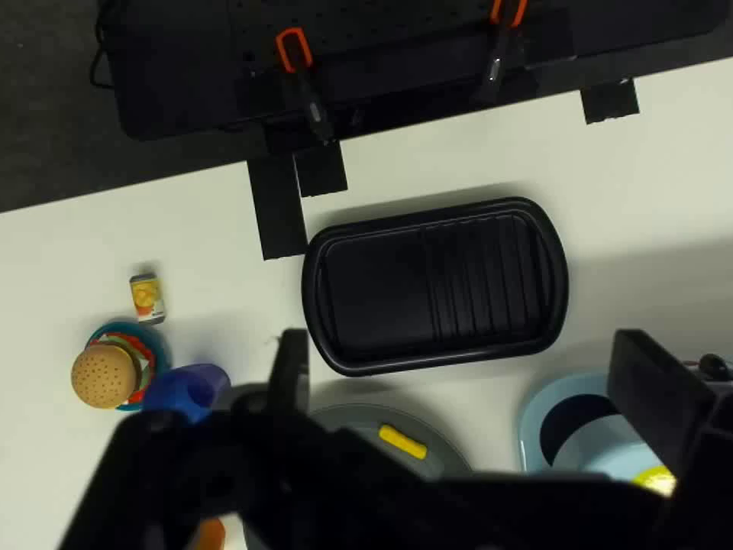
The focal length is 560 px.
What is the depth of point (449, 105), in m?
0.576
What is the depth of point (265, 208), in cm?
59.4
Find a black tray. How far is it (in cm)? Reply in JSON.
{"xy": [436, 283], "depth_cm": 57.2}
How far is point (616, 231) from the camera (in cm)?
54.8
